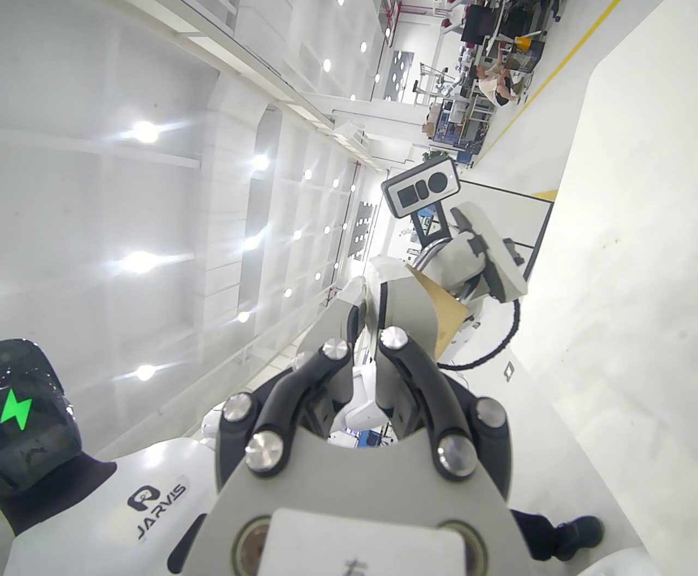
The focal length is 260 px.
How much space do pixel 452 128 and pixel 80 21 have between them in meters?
6.100

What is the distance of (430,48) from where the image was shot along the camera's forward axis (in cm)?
633.1

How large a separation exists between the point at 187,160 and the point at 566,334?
400.6cm

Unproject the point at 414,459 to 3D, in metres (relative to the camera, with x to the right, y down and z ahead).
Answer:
(0.018, 0.048, 0.064)

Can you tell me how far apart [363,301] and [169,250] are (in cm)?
407.9

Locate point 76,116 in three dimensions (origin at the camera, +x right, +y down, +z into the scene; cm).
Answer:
(-244.5, -138.4, 222.4)

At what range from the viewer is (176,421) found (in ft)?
14.158

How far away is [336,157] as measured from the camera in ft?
21.746

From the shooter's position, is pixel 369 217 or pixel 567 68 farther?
pixel 369 217

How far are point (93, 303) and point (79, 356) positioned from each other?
2.111 ft

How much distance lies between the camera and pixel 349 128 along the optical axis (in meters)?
5.329

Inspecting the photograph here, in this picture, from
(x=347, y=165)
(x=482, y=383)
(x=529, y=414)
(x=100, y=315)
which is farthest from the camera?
(x=347, y=165)

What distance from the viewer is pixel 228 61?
3010 mm

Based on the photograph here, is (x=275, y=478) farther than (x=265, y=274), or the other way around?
(x=265, y=274)

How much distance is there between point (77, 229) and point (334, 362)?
362.1 cm

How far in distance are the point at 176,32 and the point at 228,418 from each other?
3.824 m

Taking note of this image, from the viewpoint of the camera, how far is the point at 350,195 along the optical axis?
759.8cm

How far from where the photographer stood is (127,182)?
2796mm

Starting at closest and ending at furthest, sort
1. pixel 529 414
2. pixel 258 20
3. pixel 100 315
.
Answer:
1. pixel 529 414
2. pixel 100 315
3. pixel 258 20

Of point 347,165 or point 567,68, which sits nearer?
point 567,68

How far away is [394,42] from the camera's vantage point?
667.5 cm

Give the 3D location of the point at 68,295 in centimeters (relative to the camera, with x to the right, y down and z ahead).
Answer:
(-284.3, 28.8, 256.3)

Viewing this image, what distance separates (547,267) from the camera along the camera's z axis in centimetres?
50.2
